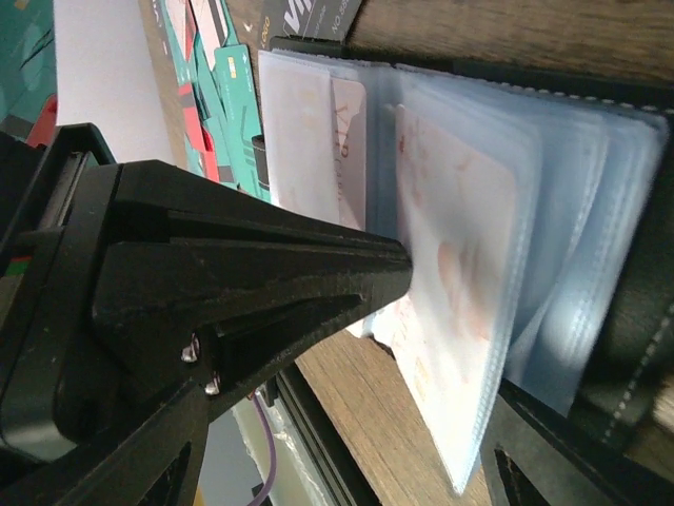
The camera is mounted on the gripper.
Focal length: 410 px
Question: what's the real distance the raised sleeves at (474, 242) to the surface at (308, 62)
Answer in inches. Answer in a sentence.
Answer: The distance is about 3.1in.

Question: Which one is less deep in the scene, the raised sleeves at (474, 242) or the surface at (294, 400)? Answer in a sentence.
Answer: It looks like the raised sleeves at (474, 242) is nearer.

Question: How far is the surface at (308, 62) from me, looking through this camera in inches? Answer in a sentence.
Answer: It's about 4.8in away.

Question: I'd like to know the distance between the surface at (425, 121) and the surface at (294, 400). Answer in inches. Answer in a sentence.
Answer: The distance is about 11.7in.

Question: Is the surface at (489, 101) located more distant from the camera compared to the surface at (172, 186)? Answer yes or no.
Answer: No.

